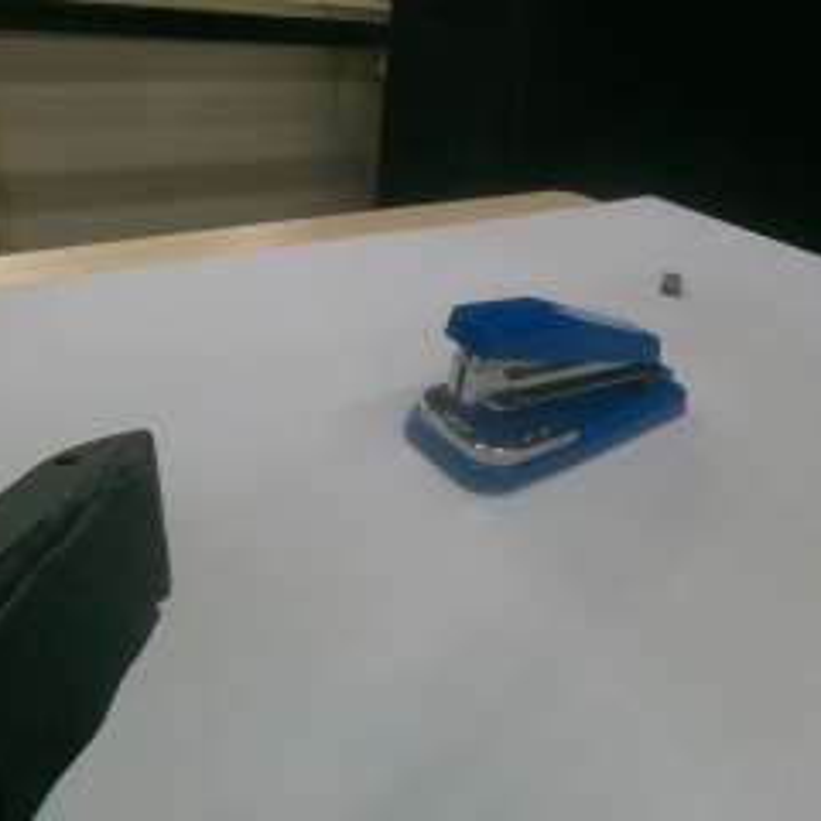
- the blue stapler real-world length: 10.8 centimeters
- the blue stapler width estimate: 7.0 centimeters
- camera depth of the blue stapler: 30.6 centimeters
